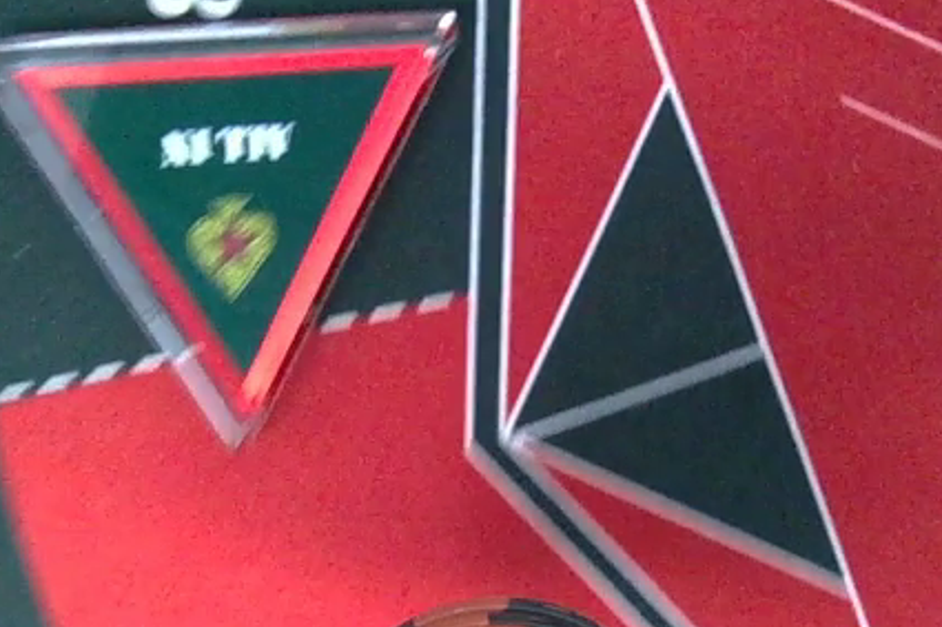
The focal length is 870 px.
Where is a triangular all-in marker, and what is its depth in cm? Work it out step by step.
Position in the image: (216, 156)
Endpoints: (209, 24), (233, 444)
Span in the image = √((233 - 209)² + (444 - 24)²) = 421 px
True span ≈ 6.4 cm
Distance = focal length × true span / span in the image = 870 × 6.4 / 421 = 13.2 cm
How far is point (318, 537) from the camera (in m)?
0.137
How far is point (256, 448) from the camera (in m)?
0.136
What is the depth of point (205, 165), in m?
0.129
